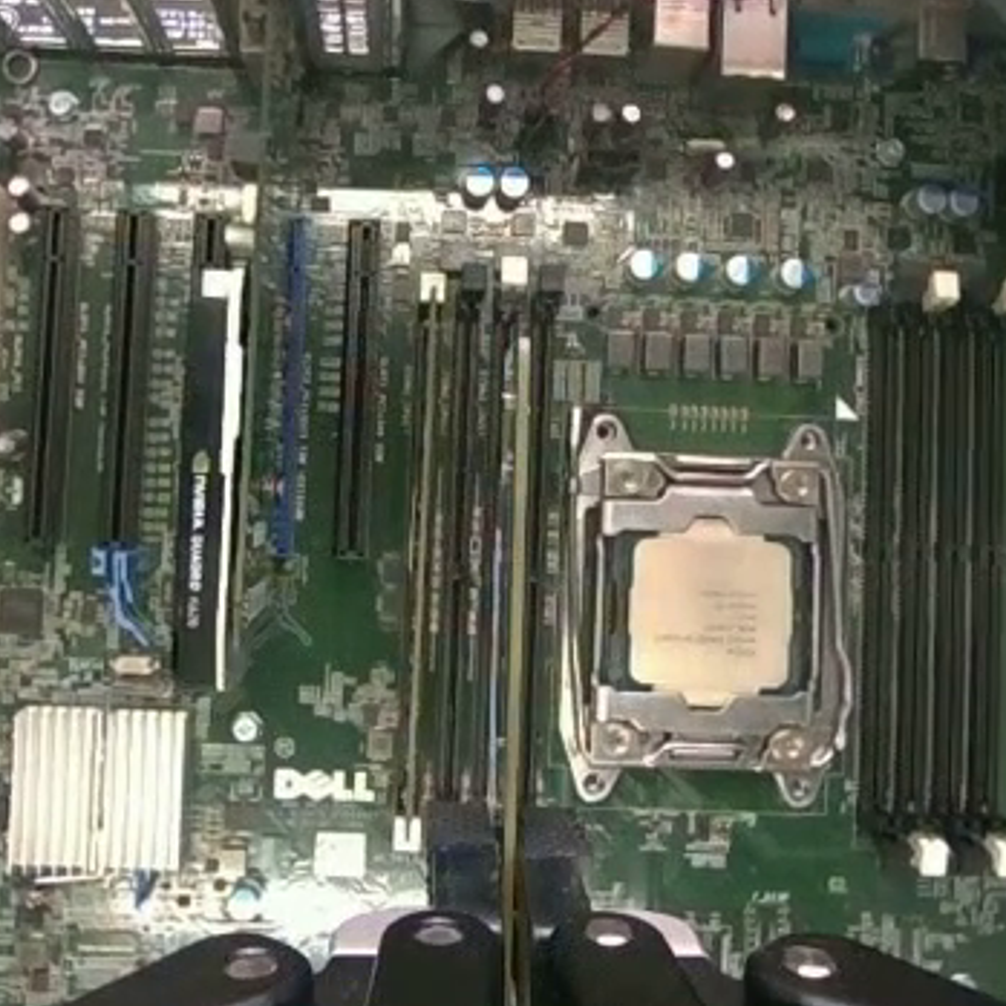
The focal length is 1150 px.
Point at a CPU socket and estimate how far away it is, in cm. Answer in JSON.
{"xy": [704, 661], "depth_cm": 30.1}
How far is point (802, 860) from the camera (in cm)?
30.6
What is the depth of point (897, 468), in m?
0.31
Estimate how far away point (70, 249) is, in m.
0.30
